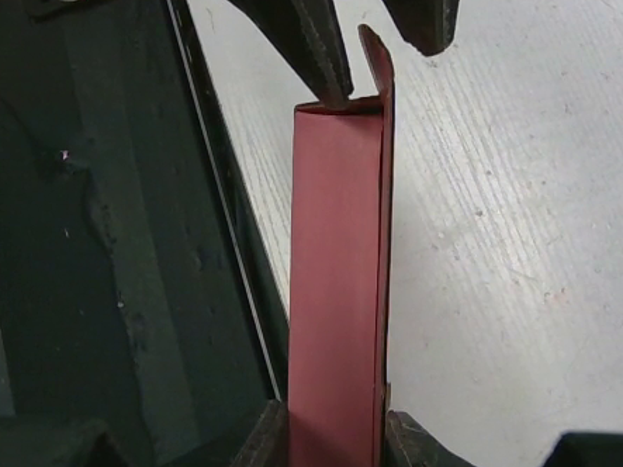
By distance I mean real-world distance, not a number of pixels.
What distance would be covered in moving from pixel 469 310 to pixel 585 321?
0.052 meters

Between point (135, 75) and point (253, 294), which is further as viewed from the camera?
point (135, 75)

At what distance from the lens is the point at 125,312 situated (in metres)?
0.282

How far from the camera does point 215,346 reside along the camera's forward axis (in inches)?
10.75

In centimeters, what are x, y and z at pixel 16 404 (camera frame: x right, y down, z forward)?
(-14.9, 8.6, 28.8)

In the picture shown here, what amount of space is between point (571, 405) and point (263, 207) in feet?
0.552

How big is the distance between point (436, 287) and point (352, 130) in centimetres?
15.3

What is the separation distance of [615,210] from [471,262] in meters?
0.070

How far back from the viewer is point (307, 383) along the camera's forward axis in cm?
12.8

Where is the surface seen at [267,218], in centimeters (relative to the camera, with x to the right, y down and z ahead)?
(-2.1, -0.8, 27.5)

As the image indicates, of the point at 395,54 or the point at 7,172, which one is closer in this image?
the point at 395,54

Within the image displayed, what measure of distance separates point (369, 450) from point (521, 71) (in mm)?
208

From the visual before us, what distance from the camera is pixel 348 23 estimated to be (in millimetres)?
277

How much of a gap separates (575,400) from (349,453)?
0.165 metres

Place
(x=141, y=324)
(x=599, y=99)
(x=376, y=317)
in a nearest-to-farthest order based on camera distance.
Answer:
1. (x=376, y=317)
2. (x=599, y=99)
3. (x=141, y=324)

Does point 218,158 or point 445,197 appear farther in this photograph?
point 218,158

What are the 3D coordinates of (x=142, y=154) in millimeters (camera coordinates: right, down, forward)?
(-87, -41, 289)

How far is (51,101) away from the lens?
30.1cm

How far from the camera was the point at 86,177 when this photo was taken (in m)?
0.293

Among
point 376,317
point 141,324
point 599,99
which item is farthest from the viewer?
point 141,324

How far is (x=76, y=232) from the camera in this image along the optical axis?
0.955 ft

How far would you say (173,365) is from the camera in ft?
0.905

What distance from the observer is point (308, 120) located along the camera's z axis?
12.6 centimetres
